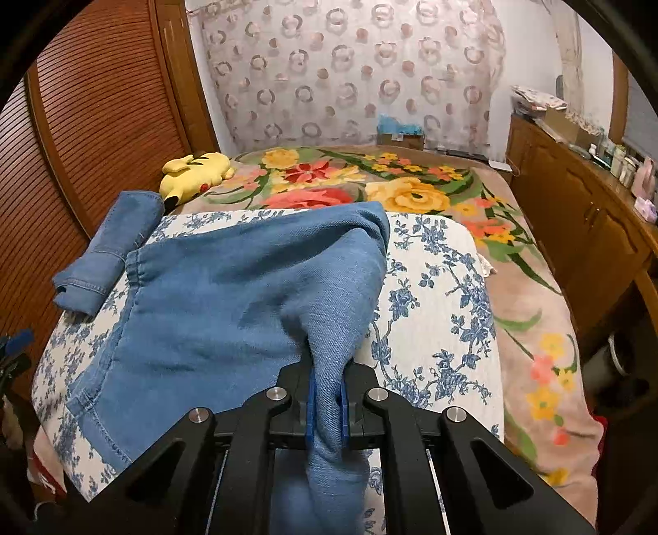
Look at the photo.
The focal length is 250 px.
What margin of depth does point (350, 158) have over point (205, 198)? ~0.146m
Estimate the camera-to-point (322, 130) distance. ~1.765m
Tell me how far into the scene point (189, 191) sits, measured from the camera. ~0.944m
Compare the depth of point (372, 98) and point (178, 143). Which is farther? point (372, 98)
